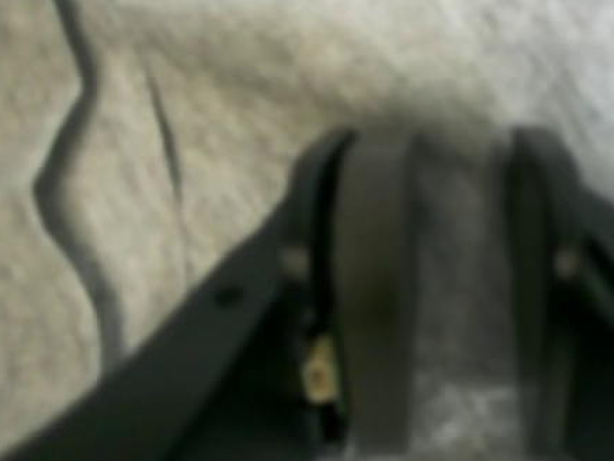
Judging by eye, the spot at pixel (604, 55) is 109mm from the camera.
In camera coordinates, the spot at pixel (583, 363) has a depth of 86mm.
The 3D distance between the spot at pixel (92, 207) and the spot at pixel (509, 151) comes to 74mm.
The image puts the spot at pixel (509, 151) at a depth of 114mm.
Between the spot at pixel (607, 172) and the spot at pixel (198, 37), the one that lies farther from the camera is the spot at pixel (198, 37).
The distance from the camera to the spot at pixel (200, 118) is 137mm.
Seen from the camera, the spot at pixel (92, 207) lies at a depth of 144mm.
